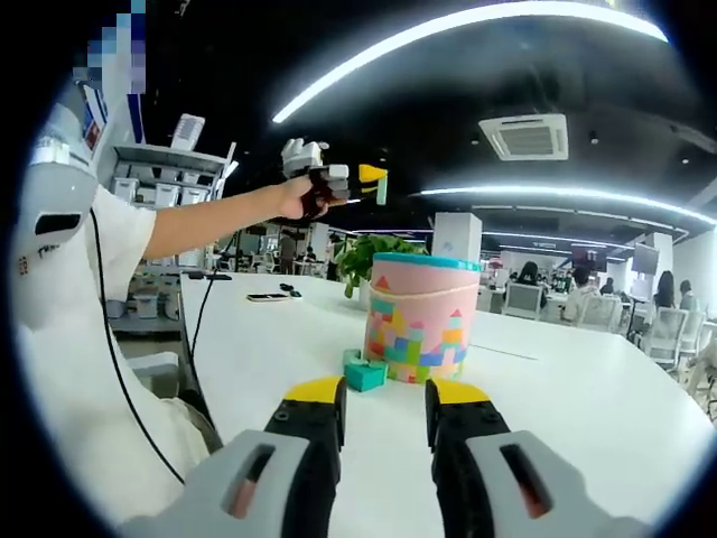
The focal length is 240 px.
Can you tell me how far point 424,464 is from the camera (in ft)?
0.546

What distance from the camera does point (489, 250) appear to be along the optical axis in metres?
5.768

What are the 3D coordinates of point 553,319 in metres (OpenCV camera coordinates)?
(2.183, 0.573, 2.256)

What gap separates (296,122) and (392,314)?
3.279 meters

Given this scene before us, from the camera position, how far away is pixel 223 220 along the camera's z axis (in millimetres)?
324

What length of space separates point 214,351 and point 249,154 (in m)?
4.318

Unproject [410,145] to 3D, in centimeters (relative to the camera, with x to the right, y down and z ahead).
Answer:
(48.5, -183.2, 298.2)

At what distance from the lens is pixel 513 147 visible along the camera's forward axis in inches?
83.28

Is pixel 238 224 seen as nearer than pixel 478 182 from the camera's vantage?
Yes

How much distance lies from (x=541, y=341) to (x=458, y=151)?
3.072 meters

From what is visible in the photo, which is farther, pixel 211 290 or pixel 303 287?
pixel 303 287

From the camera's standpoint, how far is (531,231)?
5021mm

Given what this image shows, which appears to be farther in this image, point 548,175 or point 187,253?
point 548,175

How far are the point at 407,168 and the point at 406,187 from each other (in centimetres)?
84.8

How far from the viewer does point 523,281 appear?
2443 mm

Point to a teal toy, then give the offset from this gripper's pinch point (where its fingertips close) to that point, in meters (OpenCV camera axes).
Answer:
(364,371), offset (-0.028, 0.086, 0.190)

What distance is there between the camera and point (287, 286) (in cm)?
112.2

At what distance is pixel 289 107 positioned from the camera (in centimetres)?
203.1
